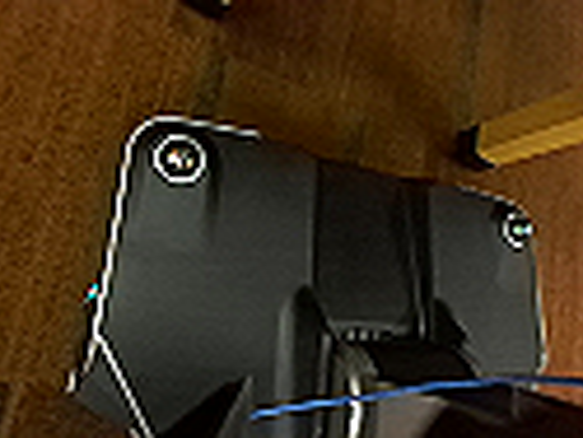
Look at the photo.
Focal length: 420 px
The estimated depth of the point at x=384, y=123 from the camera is 97.7 centimeters.
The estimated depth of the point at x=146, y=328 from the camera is 44.7 centimeters.
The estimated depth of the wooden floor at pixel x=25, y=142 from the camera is 69.0 centimeters.
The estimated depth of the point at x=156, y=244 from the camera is 46.7 centimeters.
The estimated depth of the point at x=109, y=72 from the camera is 74.2 centimeters.
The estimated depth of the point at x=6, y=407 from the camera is 64.9 centimeters.
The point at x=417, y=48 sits 104.2 centimeters from the camera.
